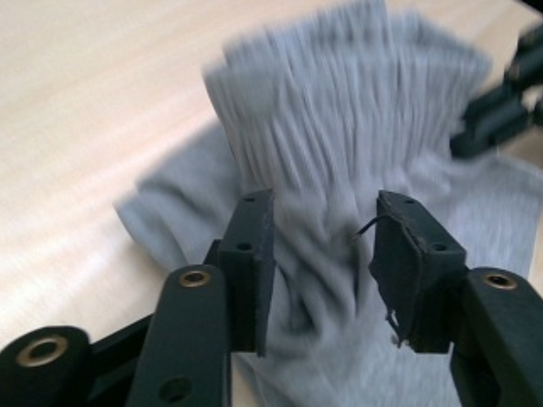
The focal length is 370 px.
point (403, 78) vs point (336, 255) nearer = Point (336, 255).
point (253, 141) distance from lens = 138 mm.
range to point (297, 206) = 136 mm.
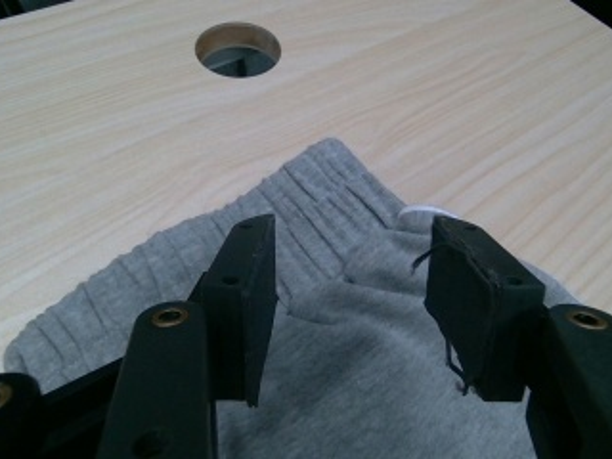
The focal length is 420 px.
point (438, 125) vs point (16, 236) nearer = Point (16, 236).
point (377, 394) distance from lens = 149 mm.
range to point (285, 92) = 232 mm.
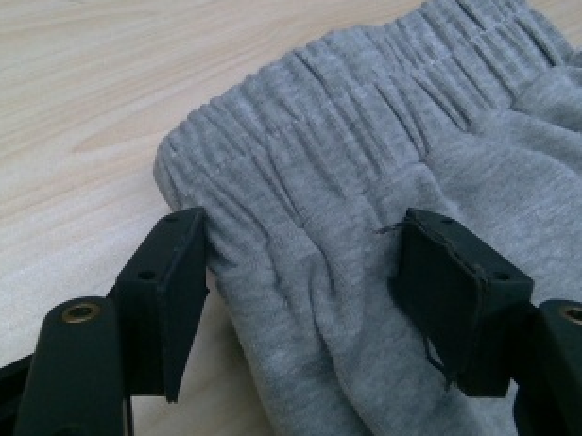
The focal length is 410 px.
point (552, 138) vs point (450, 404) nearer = Point (450, 404).
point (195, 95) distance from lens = 157 mm.
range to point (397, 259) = 98 mm.
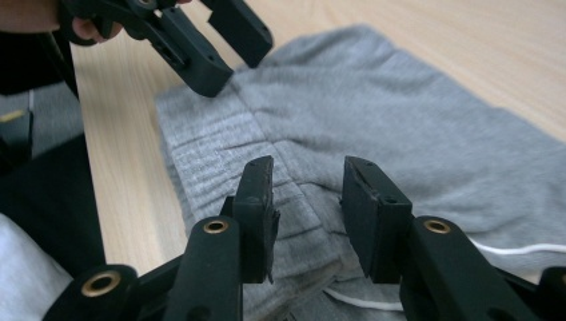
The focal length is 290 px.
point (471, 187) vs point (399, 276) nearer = Point (399, 276).
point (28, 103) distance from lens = 1361 mm.
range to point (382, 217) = 68 mm.
